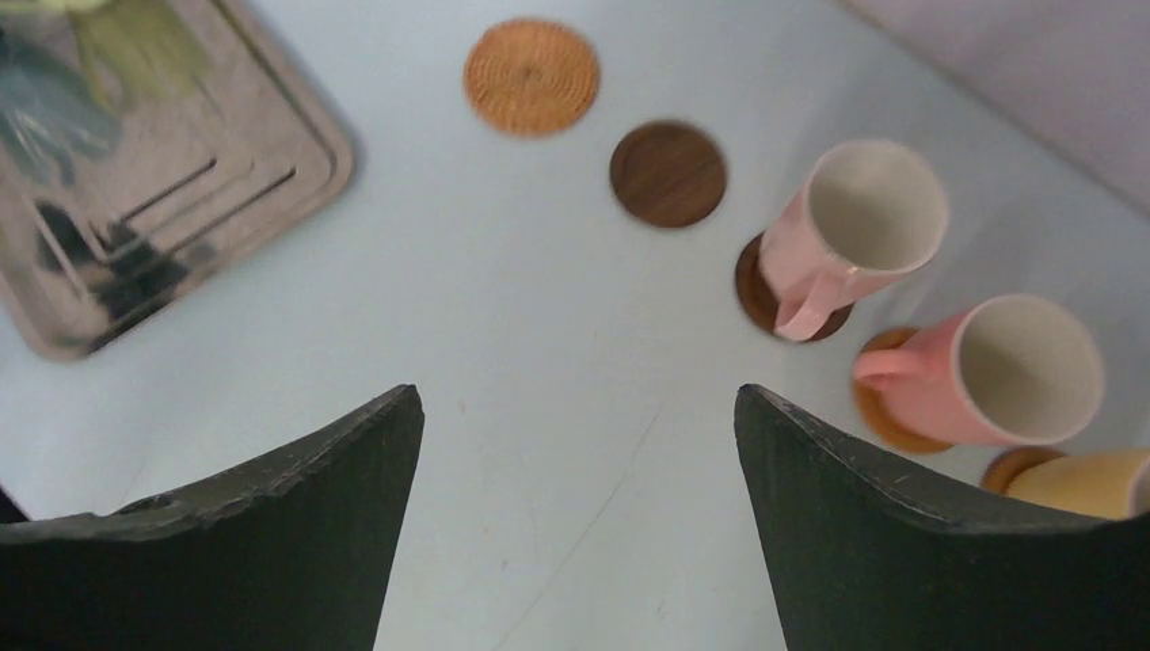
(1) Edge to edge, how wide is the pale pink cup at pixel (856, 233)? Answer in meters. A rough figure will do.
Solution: ~0.08m
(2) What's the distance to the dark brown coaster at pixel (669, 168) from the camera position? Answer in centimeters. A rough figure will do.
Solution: ~45cm
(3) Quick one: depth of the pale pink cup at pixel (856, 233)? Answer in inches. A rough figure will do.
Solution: ~15in
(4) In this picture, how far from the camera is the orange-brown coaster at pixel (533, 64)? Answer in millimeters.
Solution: ~470mm
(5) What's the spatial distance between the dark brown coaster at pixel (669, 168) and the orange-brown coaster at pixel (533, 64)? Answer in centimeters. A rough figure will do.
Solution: ~14cm
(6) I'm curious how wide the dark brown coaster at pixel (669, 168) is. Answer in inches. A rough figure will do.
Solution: ~3in
